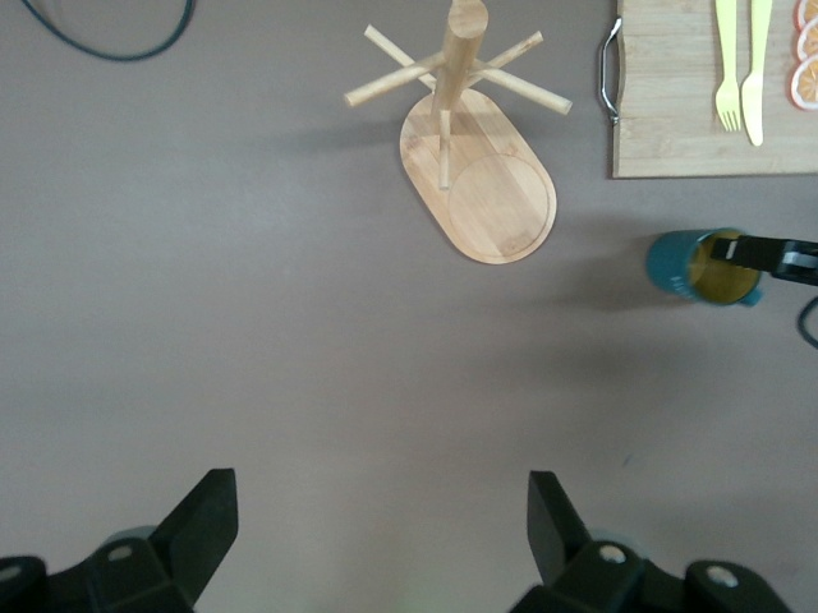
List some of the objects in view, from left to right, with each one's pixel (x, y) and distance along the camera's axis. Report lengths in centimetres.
1. wooden mug tree: [478, 176], 57.8 cm
2. wooden tray: [499, 207], 58.4 cm
3. wooden tray: [670, 52], 55.3 cm
4. yellow fork: [727, 96], 55.5 cm
5. yellow knife: [756, 104], 55.9 cm

